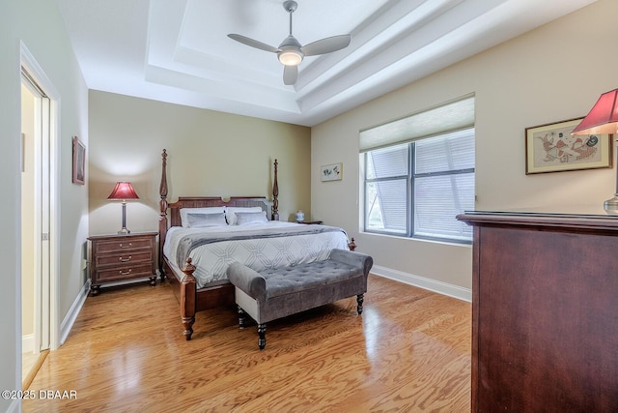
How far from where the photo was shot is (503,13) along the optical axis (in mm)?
2424

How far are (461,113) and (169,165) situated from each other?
4209 millimetres

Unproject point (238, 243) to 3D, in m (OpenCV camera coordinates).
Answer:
(-0.70, 0.37, 2.77)

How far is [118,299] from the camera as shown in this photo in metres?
3.30

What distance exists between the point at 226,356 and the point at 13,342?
3.96ft

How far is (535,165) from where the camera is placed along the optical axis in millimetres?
2645

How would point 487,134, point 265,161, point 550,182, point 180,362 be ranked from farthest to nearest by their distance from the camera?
point 265,161, point 487,134, point 550,182, point 180,362

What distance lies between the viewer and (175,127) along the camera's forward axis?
4.43m

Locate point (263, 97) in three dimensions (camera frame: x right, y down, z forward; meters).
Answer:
(-0.76, -1.82, 4.60)

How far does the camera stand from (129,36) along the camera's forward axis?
8.80ft

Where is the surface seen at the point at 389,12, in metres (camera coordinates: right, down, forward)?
(0.83, -2.00, 2.86)

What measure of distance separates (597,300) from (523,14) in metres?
2.90

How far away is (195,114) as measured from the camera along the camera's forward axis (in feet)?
15.1

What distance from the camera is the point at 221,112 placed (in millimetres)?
4848

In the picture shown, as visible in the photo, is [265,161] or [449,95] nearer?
[449,95]

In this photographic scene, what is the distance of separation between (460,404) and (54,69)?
3.70 meters

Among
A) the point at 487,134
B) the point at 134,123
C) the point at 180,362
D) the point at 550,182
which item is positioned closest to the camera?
the point at 180,362

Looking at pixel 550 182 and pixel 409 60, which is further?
pixel 409 60

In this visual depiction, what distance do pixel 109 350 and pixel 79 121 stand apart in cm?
256

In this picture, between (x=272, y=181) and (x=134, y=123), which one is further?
(x=272, y=181)

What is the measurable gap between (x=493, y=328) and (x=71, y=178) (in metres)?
3.53

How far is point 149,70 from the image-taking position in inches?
143

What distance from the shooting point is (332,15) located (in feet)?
9.88
